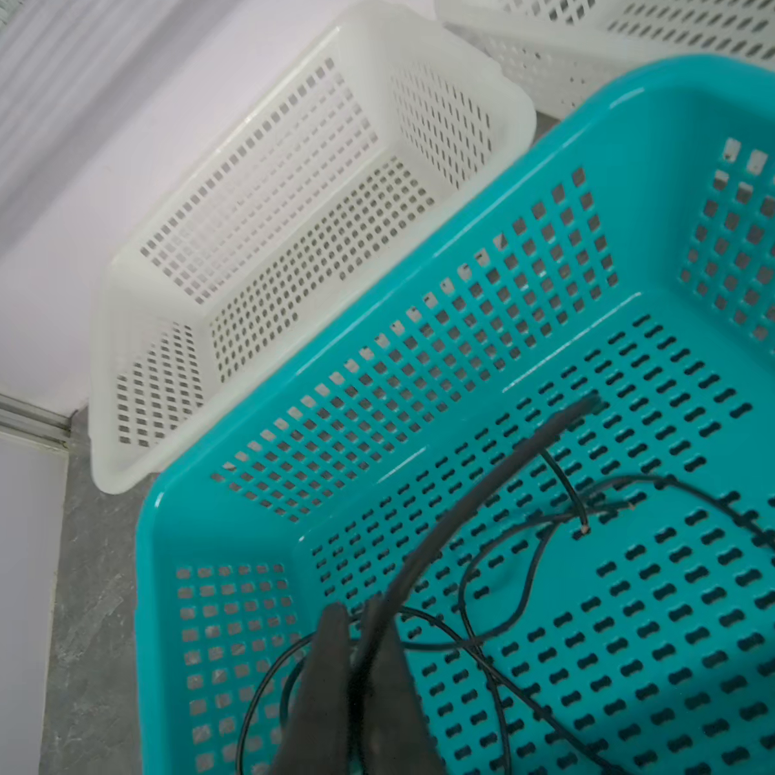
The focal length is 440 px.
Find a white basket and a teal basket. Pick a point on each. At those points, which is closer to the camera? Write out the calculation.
White basket: at (396, 119), depth ~ 39.6 cm
Teal basket: at (706, 262), depth ~ 20.7 cm
Compare the depths: 20.7 < 39.6
Closer: teal basket
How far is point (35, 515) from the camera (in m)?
0.55
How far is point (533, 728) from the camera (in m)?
0.21
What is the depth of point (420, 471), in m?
0.29
